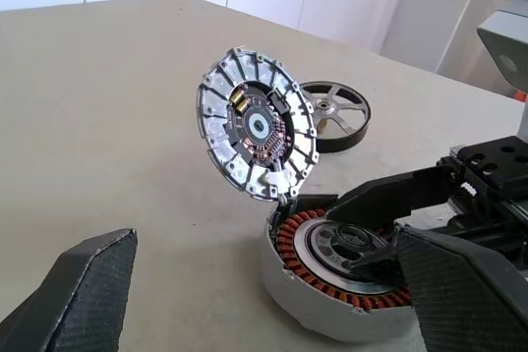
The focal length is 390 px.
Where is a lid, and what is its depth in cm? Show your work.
Position in the image: (254, 111)
Endpoints: (210, 69), (303, 180)
Apparent span = sqrt((303 - 210)^2 + (180 - 69)^2) = 145 px
Physical span ≈ 7.9 cm
Distance = focal length * physical span / apparent span = 390 * 7.9 / 145 = 21.2 cm
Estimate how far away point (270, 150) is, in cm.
21.1
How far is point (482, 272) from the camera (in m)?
0.07
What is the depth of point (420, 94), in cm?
47.5
